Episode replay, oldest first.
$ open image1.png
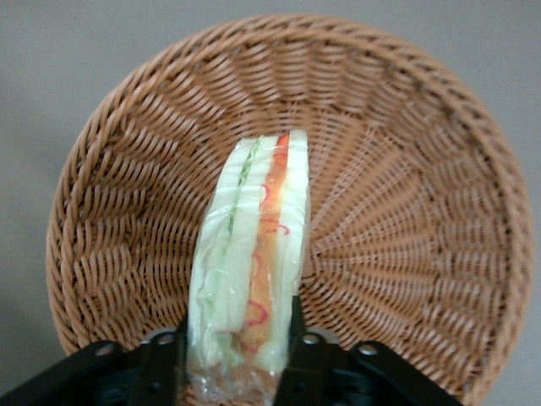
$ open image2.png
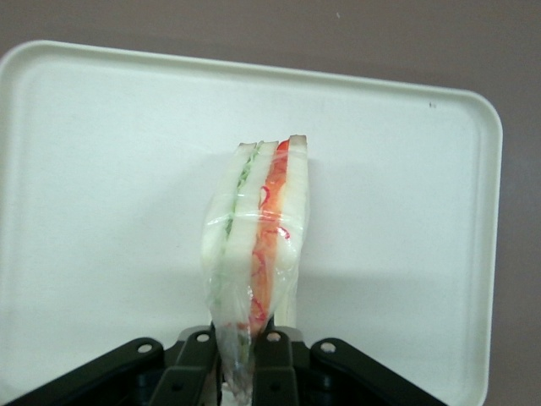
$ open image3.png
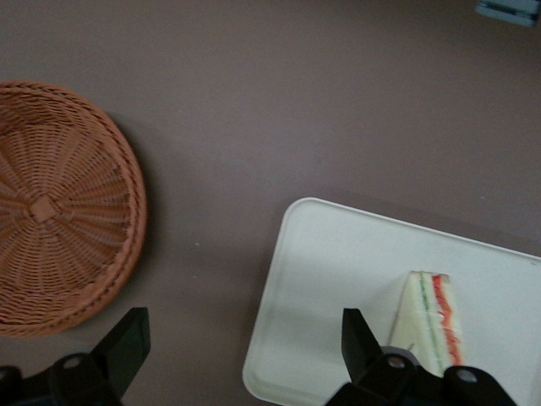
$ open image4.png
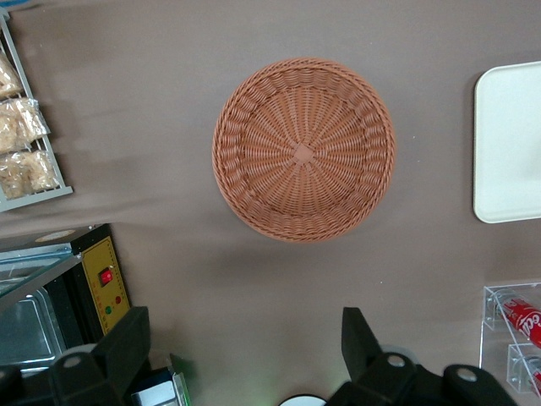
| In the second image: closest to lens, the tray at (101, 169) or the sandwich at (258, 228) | the sandwich |
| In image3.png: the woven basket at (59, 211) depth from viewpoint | 407 mm |
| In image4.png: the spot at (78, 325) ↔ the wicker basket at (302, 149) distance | 468 mm |
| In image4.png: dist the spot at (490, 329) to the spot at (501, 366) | 89 mm |
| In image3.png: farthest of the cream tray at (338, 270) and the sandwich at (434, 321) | the cream tray |
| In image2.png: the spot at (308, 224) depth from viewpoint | 253 mm |
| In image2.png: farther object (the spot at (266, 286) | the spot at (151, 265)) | the spot at (151, 265) |
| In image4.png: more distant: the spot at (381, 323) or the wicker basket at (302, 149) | the spot at (381, 323) |
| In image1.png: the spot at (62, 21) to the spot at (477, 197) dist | 307 mm |
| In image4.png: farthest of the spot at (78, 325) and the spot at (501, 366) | the spot at (501, 366) |
